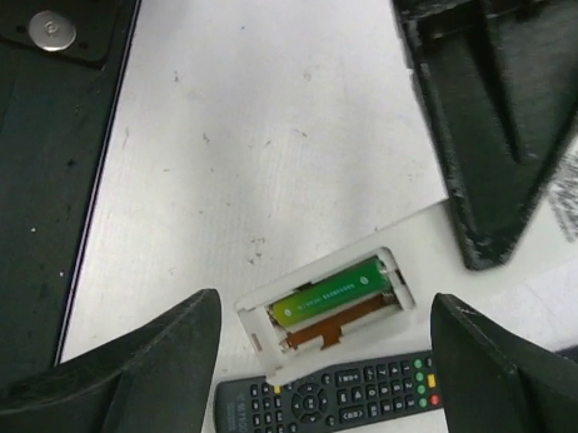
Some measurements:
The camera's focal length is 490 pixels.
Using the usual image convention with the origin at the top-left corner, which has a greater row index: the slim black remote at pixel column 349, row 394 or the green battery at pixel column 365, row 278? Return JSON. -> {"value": "the slim black remote"}
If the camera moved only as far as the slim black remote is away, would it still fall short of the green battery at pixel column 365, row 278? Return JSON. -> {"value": "no"}
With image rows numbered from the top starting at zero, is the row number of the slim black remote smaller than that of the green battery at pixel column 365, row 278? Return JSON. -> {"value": "no"}
